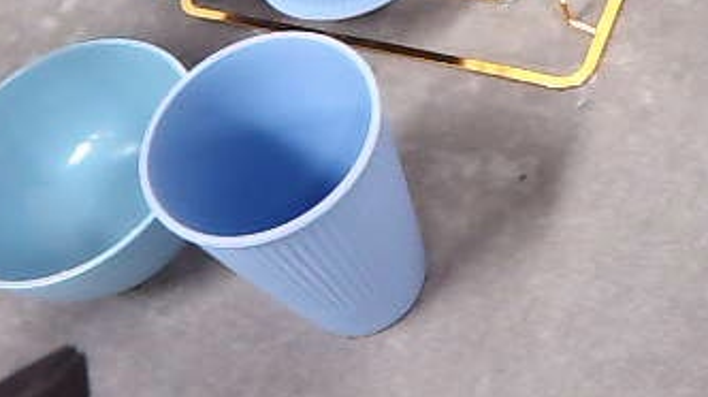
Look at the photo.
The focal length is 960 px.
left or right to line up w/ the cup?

Left

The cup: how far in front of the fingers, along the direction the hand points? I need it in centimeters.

23.8 centimeters

